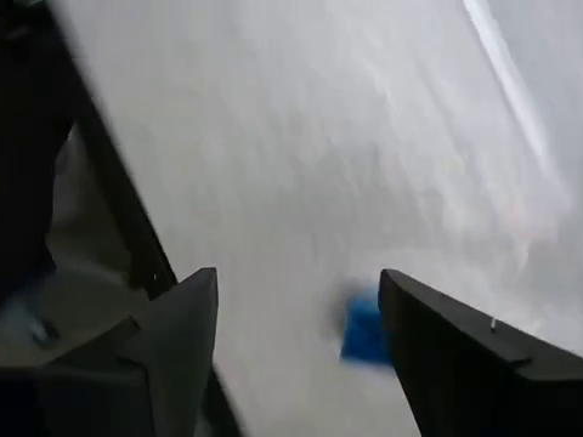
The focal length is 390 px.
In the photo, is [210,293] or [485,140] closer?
[210,293]

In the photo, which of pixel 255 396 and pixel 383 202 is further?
pixel 255 396

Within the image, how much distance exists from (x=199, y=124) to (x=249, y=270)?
3.63 inches

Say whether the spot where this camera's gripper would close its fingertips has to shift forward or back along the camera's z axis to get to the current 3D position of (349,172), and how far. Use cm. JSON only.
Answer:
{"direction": "forward", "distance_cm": 11.1}

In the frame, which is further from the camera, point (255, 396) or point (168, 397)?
point (255, 396)

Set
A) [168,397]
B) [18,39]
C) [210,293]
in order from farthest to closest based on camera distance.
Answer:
[18,39] → [210,293] → [168,397]

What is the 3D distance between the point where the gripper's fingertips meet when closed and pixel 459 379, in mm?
46

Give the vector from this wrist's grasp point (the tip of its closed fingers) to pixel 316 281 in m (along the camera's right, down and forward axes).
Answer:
(0.011, 0.018, 0.122)

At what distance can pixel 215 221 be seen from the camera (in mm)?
235

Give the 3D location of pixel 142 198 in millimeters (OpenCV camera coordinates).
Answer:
(-94, -13, 240)

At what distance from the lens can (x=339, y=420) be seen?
240 millimetres

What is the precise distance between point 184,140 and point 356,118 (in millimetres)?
102

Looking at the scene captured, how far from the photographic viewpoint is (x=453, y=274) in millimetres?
220

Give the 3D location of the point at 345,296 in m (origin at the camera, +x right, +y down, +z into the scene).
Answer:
(0.031, 0.046, 0.230)

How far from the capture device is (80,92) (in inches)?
9.35

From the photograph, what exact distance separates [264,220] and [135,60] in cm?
12.5

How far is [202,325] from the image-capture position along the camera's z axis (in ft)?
0.271

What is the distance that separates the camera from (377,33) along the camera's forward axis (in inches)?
8.26

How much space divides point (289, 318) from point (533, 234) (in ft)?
0.460

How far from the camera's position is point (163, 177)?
23.7 centimetres

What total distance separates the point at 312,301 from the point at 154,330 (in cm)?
17.4

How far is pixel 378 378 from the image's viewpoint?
233 mm

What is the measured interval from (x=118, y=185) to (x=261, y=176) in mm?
94

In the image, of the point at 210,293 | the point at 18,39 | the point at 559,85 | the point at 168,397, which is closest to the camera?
the point at 168,397

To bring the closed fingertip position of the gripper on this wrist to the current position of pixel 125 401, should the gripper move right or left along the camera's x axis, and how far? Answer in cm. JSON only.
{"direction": "left", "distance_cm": 2.5}

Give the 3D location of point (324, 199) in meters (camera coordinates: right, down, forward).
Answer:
(0.019, -0.011, 0.225)

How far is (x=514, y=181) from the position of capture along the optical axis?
0.210m
